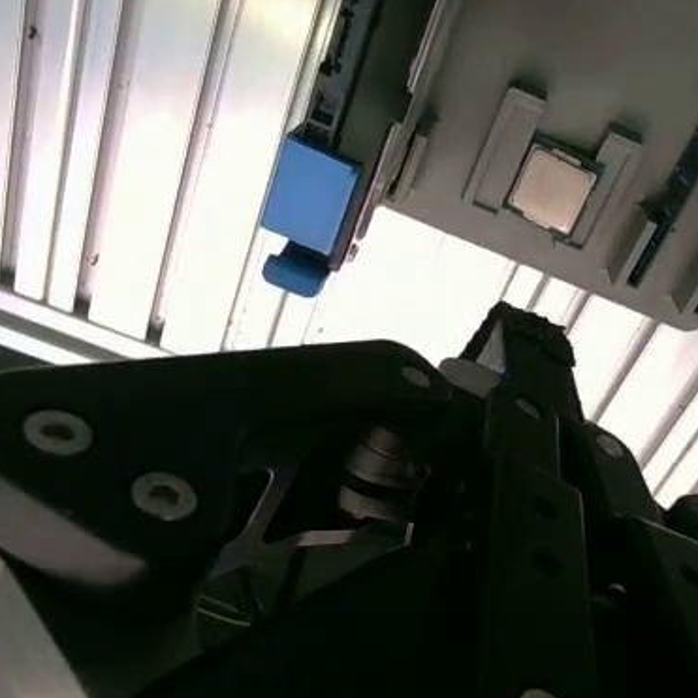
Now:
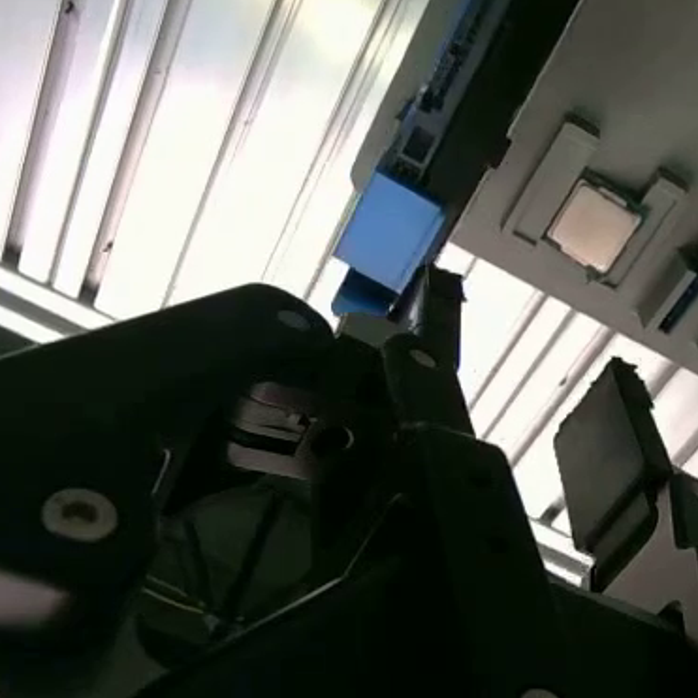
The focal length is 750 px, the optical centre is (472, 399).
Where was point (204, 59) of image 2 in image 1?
[163, 69]
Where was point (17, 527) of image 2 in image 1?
on the gripper
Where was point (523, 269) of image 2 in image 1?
[489, 239]
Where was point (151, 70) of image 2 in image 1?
[114, 85]
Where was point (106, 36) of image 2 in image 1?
[68, 57]
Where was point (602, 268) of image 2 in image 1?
[565, 229]
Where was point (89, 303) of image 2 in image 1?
[83, 316]
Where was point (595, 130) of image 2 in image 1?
[541, 93]
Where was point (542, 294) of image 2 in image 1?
[513, 262]
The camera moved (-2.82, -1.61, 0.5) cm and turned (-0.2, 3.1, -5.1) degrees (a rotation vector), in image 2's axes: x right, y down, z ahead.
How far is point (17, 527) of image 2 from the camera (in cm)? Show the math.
Same point in image 1: it moves with the camera, so can't triangulate
Depth ≈ 6.2 cm
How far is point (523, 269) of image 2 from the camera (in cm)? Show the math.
Same point in image 1: (489, 239)
Lens distortion: small
Without the rotation = (489, 239) rotated by (0.2, -3.1, 5.1) degrees = (463, 237)
Shift in x = 463 - 523 = -60 px
Pixels from centre = 463 - 472 = -9 px
Depth = (focal length * move right - pixels from centre * move ahead) / shift = (750 * (-2.82) - (-9) * 0.5) / (-60) = (-2115 - (-4.5)) / (-60) = -2110.5 / (-60) = 35.2 cm
